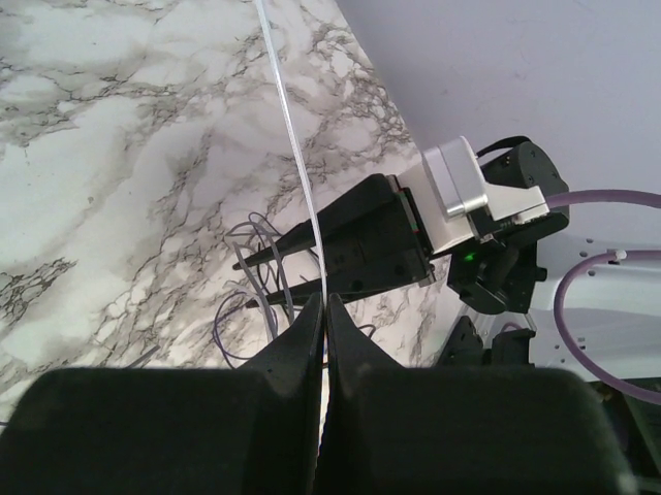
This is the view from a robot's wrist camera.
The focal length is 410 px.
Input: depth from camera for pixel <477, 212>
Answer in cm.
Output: 22.8
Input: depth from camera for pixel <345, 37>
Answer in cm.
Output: 65.1
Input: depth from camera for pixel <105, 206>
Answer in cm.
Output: 34.9
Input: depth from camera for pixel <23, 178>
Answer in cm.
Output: 31.3
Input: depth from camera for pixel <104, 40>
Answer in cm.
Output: 38.3
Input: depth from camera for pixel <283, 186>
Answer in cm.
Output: 49.0
